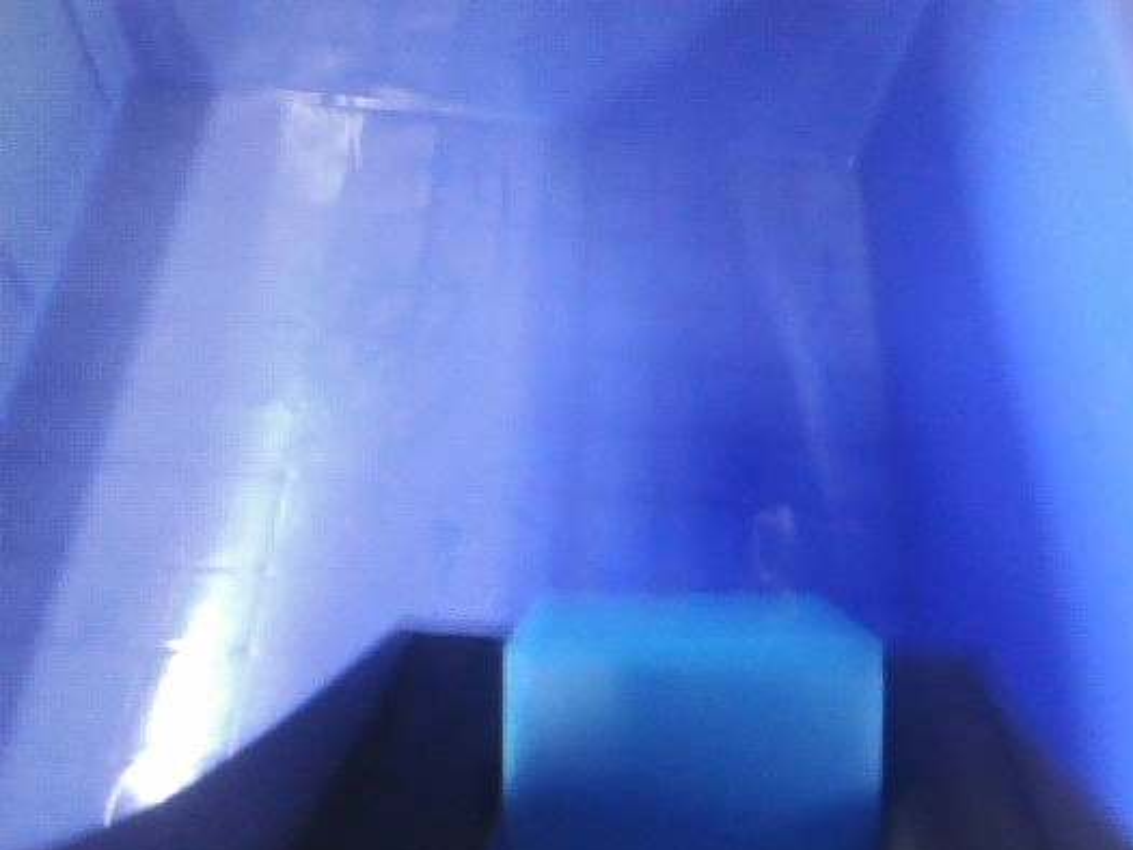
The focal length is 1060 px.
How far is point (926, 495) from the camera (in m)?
0.377
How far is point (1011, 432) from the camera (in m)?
0.320
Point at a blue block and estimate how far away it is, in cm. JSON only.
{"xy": [693, 738], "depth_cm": 9.1}
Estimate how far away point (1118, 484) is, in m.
0.262
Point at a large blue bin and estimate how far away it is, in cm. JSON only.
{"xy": [952, 318], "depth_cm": 37.0}
